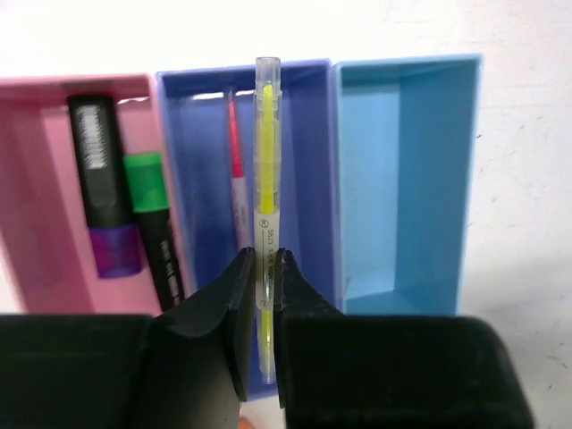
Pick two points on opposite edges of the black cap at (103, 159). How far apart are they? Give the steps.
True span ≈ 2.4 cm
Endpoints: (77, 164), (122, 156)
Apparent span = sqrt((122 - 77)^2 + (164 - 156)^2) = 46 px
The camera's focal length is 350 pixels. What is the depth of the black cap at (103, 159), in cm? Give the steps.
Depth = focal length * true span / apparent span = 350 * 2.4 / 46 = 18.3 cm
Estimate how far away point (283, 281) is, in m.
0.104
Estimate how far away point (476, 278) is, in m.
0.293
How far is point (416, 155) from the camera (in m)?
0.224
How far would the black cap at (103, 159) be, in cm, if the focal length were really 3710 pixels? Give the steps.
Depth = focal length * true span / apparent span = 3710 * 2.4 / 46 = 193.6 cm
